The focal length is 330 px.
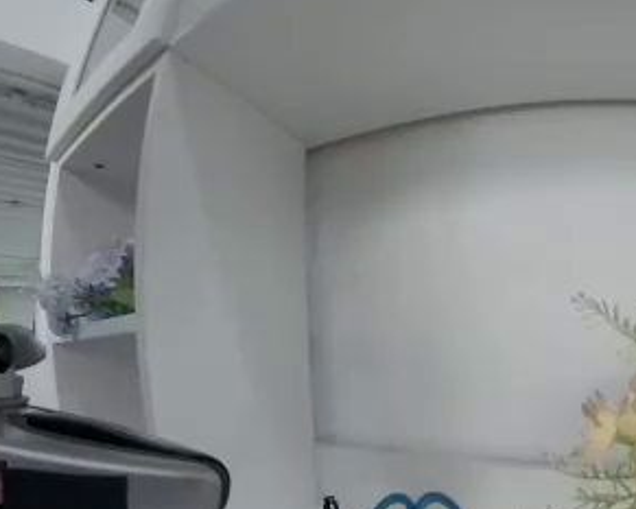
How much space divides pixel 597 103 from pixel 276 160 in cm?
39.4

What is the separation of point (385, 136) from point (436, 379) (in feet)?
1.08

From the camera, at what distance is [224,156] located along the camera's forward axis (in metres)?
0.36

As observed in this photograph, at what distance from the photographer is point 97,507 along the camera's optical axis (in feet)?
0.25

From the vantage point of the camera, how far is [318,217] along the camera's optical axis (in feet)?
1.61

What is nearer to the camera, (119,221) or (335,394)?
(335,394)

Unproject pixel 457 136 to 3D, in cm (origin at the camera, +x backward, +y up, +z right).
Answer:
(-40.5, 15.6, 16.8)

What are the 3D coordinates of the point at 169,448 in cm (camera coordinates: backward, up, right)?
(-11.7, -7.5, -6.5)

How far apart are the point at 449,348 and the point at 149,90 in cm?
42.9

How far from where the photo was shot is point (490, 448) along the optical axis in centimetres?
29.5

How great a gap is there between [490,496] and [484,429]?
8.2 cm

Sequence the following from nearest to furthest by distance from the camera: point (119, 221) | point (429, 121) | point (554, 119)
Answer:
1. point (554, 119)
2. point (429, 121)
3. point (119, 221)

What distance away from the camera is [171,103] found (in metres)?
0.31

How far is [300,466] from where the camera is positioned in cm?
36.5

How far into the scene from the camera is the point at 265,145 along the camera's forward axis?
420 millimetres

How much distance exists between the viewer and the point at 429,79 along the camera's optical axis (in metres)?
0.35

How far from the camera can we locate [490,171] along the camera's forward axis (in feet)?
1.23

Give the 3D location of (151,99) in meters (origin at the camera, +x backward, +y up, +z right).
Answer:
(-0.303, 0.147, -0.151)

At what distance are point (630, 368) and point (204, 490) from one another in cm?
39.6

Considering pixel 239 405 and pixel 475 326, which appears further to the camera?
pixel 475 326

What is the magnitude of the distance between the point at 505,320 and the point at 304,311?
252 millimetres

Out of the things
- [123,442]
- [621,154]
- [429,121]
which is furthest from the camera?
[429,121]

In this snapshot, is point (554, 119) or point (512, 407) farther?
point (554, 119)
